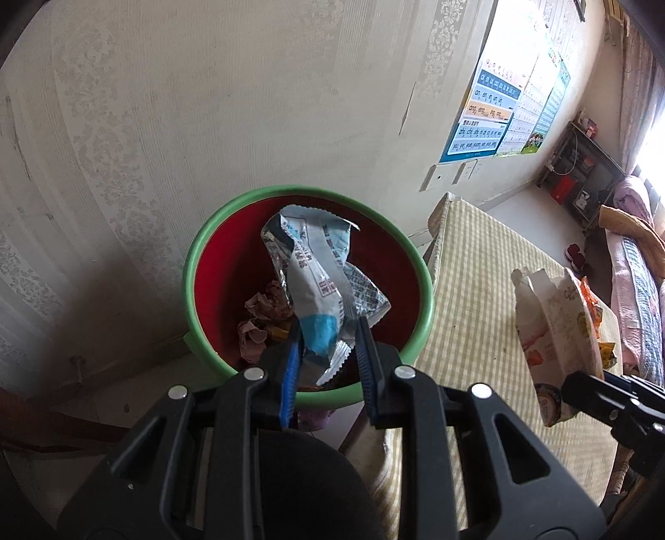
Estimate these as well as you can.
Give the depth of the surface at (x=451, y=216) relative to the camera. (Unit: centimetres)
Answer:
About 36.7 centimetres.
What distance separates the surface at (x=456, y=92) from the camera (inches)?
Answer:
About 16.3 inches.
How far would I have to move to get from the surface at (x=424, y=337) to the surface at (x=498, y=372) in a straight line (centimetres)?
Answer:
About 12.3 centimetres.
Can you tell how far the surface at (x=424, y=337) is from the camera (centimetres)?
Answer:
About 20.3 centimetres.
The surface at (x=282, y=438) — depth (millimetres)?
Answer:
About 136 millimetres.
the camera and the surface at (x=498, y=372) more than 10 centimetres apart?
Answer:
Yes.
